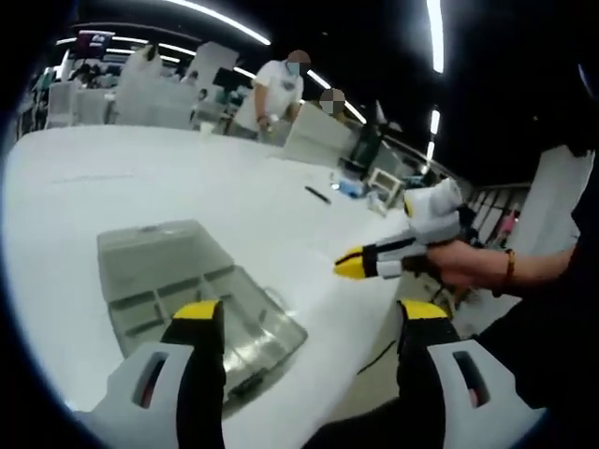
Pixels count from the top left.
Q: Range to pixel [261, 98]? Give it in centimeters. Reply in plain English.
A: In camera coordinates, pixel [261, 98] has a depth of 128.7 centimeters.
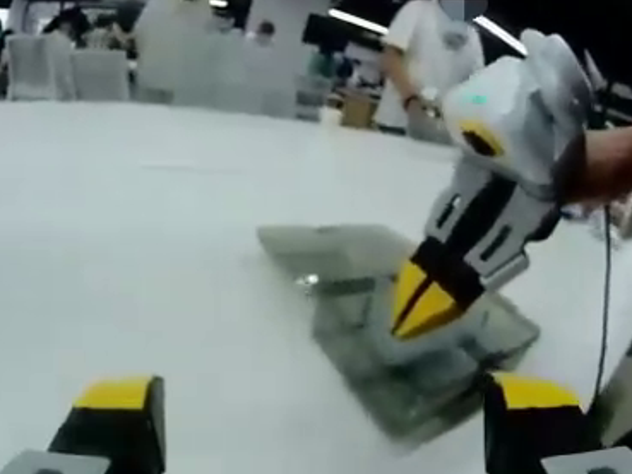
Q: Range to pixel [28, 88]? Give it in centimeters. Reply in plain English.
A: In camera coordinates, pixel [28, 88] has a depth of 159.6 centimeters.
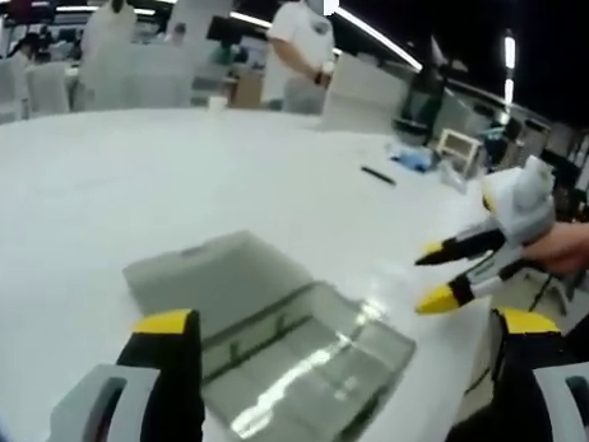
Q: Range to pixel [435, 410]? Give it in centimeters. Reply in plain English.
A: In camera coordinates, pixel [435, 410] has a depth of 18.5 centimeters.
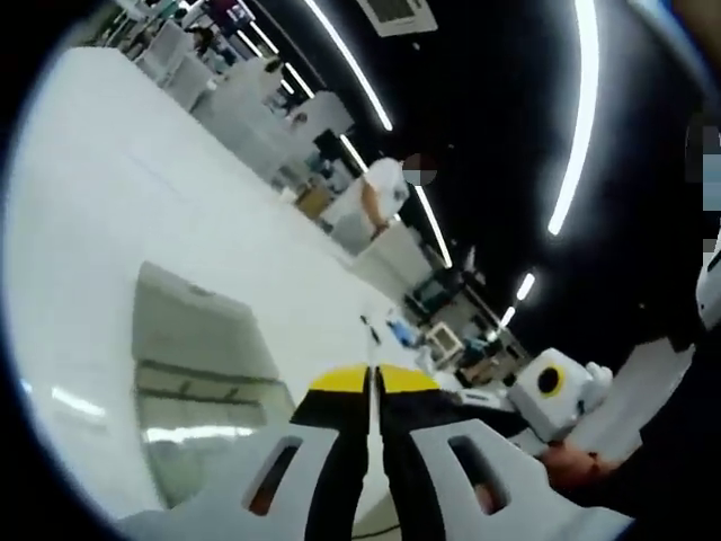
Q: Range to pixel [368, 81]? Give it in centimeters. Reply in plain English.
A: In camera coordinates, pixel [368, 81] has a depth of 311.5 centimeters.
